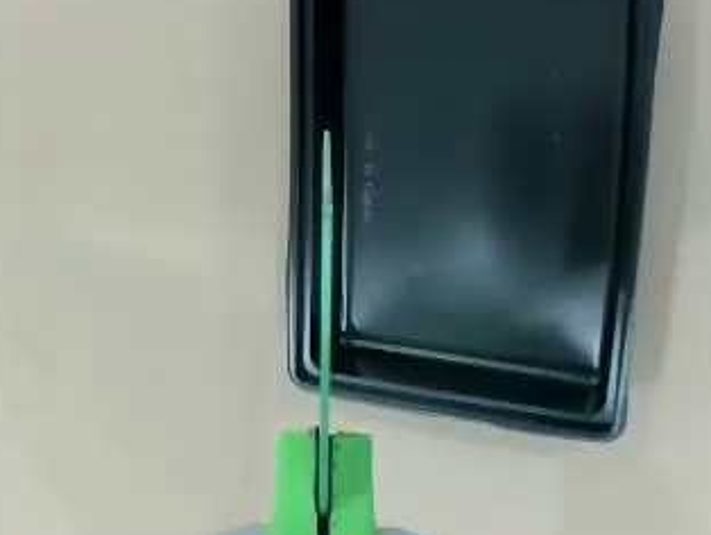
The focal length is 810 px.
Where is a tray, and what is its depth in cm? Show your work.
Position in the image: (474, 48)
Opposite edges: (292, 170), (643, 175)
Apparent size = sqrt((643 - 292)**2 + (175 - 170)**2) = 351 px
Actual size ~ 13.3 cm
Depth = focal length * actual size / apparent size = 810 * 13.3 / 351 = 30.7 cm
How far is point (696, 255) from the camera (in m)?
0.290
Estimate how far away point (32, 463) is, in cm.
46.1
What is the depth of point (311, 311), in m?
0.334
